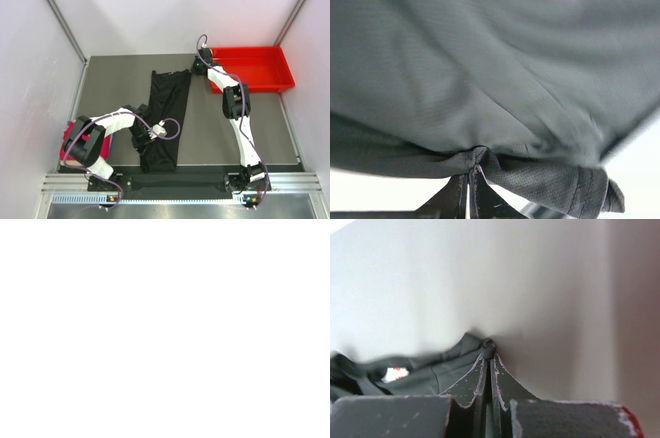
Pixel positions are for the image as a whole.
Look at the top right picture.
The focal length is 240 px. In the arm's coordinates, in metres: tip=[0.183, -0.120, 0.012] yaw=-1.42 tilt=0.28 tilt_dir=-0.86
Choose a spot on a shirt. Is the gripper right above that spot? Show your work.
Shirt: pixel (452, 85)
Spot straight below the gripper: (465, 160)
Offset right in the picture ≈ -0.005 m
Offset up in the picture ≈ 0.052 m
Picture right, in the arm's axes = (cos(yaw), sin(yaw)) = (cos(-1.42), sin(-1.42)) = (0.150, -0.989)
Picture up, in the arm's axes = (-sin(yaw), cos(yaw)) = (0.989, 0.150)
Move = offset right × picture right + offset up × picture up = -0.005 × (0.150, -0.989) + 0.052 × (0.989, 0.150) = (0.051, 0.013) m
Goal = tip + move = (0.183, -0.120) + (0.051, 0.013) = (0.234, -0.107) m
Distance to move = √(0.051² + 0.013²) = 0.053 m
Lined up (within 0.02 m)? 0.053 ≥ 0.02, so no
